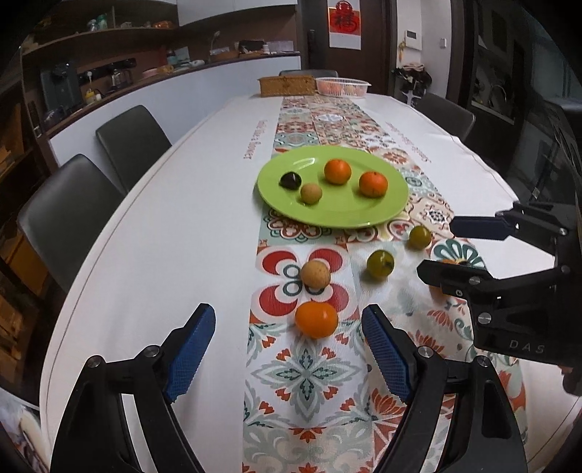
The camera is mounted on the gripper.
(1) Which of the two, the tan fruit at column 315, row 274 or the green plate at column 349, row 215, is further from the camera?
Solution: The green plate is farther.
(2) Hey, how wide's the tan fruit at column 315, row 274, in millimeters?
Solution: I'd estimate 28 millimeters.
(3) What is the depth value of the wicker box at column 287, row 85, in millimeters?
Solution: Maybe 822 millimeters.
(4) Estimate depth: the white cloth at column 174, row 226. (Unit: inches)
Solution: Close to 11.2 inches.
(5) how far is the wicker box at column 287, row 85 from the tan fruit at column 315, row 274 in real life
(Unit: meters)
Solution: The distance is about 0.984 meters.
